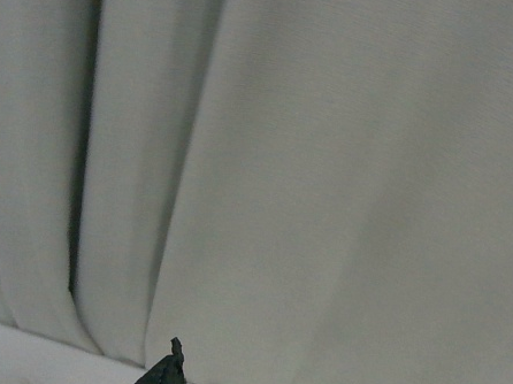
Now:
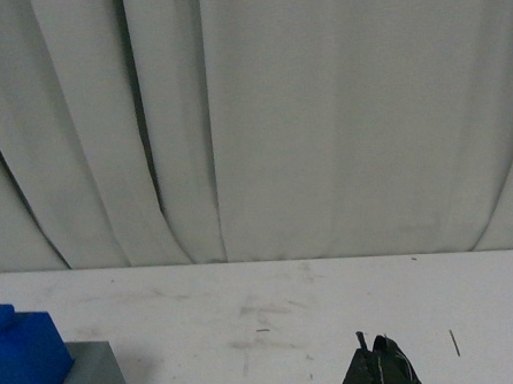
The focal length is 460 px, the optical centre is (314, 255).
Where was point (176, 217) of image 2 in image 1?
[89, 302]
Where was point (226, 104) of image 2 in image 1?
[201, 197]
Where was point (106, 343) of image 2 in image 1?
out of view
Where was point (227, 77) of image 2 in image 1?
[214, 165]
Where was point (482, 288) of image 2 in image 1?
out of view
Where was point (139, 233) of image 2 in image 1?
[34, 301]
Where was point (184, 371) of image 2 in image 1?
out of view
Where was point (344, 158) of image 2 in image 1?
[339, 317]
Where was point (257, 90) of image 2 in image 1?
[251, 195]
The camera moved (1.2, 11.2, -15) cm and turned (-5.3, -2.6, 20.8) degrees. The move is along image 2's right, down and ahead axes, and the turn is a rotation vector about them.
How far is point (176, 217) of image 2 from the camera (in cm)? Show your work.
Match in image 1: (89, 302)
Lens distortion: small
Corrected for the turn = (89, 302) rotated by (5.3, 2.6, -20.8) degrees = (139, 330)
Parallax in y = 330 − 217 = 113 px
Pixels from centre = 330 − 255 = 75 px
Depth = (focal length × move down − pixels from centre × move ahead) ÷ parallax = (460 × 11.2 − 75 × (-15)) ÷ 113 = (5152 − (-1125)) ÷ 113 = 6277 ÷ 113 = 55.5 cm
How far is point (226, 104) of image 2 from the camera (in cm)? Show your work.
Match in image 1: (201, 197)
Lens distortion: small
Corrected for the turn = (201, 197) rotated by (5.3, 2.6, -20.8) degrees = (200, 196)
Parallax in y = 196 − 104 = 92 px
Pixels from centre = 196 − 255 = -59 px
Depth = (focal length × move down − pixels from centre × move ahead) ÷ parallax = (460 × 11.2 − (-59) × (-15)) ÷ 92 = (5152 − 885) ÷ 92 = 4267 ÷ 92 = 46.4 cm
